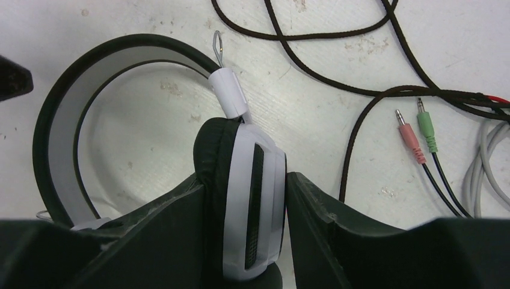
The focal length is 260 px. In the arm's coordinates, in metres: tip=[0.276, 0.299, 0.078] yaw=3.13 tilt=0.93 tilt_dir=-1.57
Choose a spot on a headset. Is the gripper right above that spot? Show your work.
Headset: pixel (239, 161)
Going straight down, the gripper lands at: (247, 176)
Error right in the picture ≈ -0.003 m
Error up in the picture ≈ 0.008 m
Picture right, in the arm's axes = (cos(yaw), sin(yaw)) = (cos(3.13), sin(3.13)) = (-1.000, 0.012)
Picture up, in the arm's axes = (-sin(yaw), cos(yaw)) = (-0.012, -1.000)
Move = error right · picture right + error up · picture up = -0.003 · (-1.000, 0.012) + 0.008 · (-0.012, -1.000) = (0.003, -0.008) m
Goal = tip + move = (0.276, 0.299) + (0.003, -0.008) = (0.279, 0.291) m
Distance to move = √(0.003² + (-0.008)²) = 0.009 m
Lined up (within 0.02 m)? 0.009 < 0.02, so yes
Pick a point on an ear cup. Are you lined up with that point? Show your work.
Ear cup: pixel (213, 147)
Going straight down, the gripper lands at: (247, 176)
Error right in the picture ≈ -0.017 m
Error up in the picture ≈ 0.015 m
Picture right, in the arm's axes = (cos(yaw), sin(yaw)) = (cos(3.13), sin(3.13)) = (-1.000, 0.012)
Picture up, in the arm's axes = (-sin(yaw), cos(yaw)) = (-0.012, -1.000)
Move = error right · picture right + error up · picture up = -0.017 · (-1.000, 0.012) + 0.015 · (-0.012, -1.000) = (0.017, -0.015) m
Goal = tip + move = (0.276, 0.299) + (0.017, -0.015) = (0.293, 0.284) m
Distance to move = √(0.017² + (-0.015)²) = 0.023 m
Lined up (within 0.02 m)? 0.023 ≥ 0.02, so no
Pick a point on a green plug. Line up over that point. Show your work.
Green plug: pixel (424, 117)
Going straight down, the gripper lands at: (247, 176)
Error right in the picture ≈ 0.145 m
Error up in the picture ≈ 0.044 m
Picture right, in the arm's axes = (cos(yaw), sin(yaw)) = (cos(3.13), sin(3.13)) = (-1.000, 0.012)
Picture up, in the arm's axes = (-sin(yaw), cos(yaw)) = (-0.012, -1.000)
Move = error right · picture right + error up · picture up = 0.145 · (-1.000, 0.012) + 0.044 · (-0.012, -1.000) = (-0.146, -0.042) m
Goal = tip + move = (0.276, 0.299) + (-0.146, -0.042) = (0.130, 0.257) m
Distance to move = √((-0.146)² + (-0.042)²) = 0.152 m
Already lined up (within 0.02 m)? 0.152 ≥ 0.02, so no
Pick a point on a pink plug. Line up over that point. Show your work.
Pink plug: pixel (408, 135)
Going straight down, the gripper lands at: (247, 176)
Error right in the picture ≈ 0.131 m
Error up in the picture ≈ 0.029 m
Picture right, in the arm's axes = (cos(yaw), sin(yaw)) = (cos(3.13), sin(3.13)) = (-1.000, 0.012)
Picture up, in the arm's axes = (-sin(yaw), cos(yaw)) = (-0.012, -1.000)
Move = error right · picture right + error up · picture up = 0.131 · (-1.000, 0.012) + 0.029 · (-0.012, -1.000) = (-0.131, -0.027) m
Goal = tip + move = (0.276, 0.299) + (-0.131, -0.027) = (0.145, 0.272) m
Distance to move = √((-0.131)² + (-0.027)²) = 0.134 m
Already lined up (within 0.02 m)? 0.134 ≥ 0.02, so no
